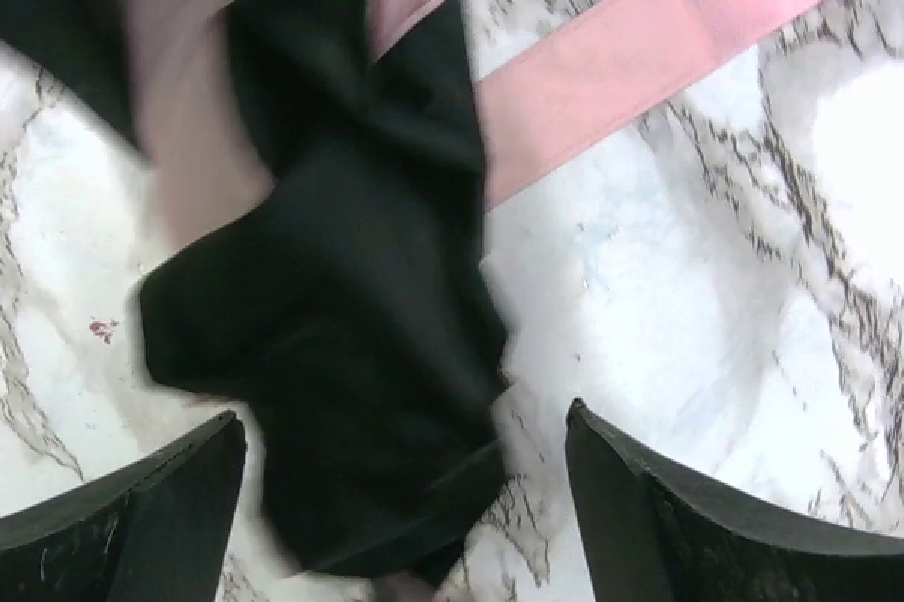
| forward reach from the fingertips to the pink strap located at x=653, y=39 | 7.8 centimeters |
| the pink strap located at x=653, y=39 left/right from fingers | right 6.5 centimeters |
